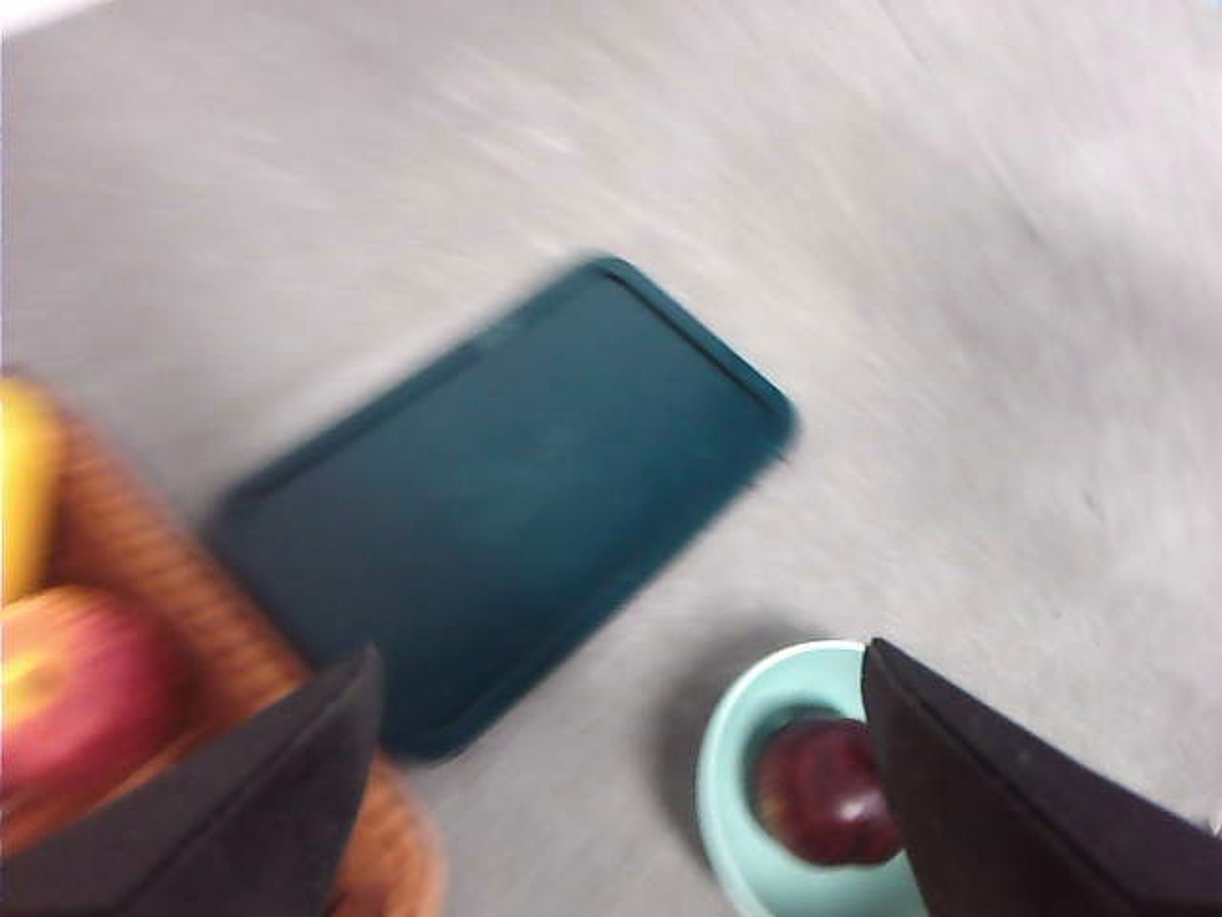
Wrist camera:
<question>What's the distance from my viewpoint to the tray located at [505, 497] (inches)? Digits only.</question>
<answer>16.7</answer>
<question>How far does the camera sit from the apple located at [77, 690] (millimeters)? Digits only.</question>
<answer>291</answer>
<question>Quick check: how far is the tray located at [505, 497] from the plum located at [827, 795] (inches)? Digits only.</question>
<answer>7.8</answer>
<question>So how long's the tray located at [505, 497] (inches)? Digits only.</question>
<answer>10.5</answer>
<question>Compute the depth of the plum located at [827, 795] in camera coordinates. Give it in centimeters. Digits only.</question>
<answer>32.2</answer>
